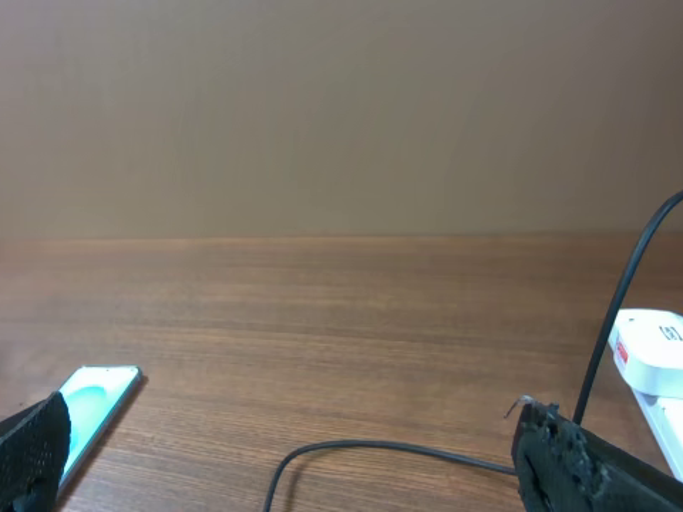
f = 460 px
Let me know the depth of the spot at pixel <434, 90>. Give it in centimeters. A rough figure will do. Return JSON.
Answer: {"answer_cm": 54}
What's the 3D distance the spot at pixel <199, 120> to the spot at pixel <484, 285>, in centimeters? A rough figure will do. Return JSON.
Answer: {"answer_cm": 41}
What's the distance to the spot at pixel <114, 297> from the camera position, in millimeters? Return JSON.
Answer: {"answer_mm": 535}
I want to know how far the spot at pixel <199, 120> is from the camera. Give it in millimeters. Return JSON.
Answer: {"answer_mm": 604}
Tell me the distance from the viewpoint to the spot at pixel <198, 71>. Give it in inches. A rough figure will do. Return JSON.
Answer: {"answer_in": 23}
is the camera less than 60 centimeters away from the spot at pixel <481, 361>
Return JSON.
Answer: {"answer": true}
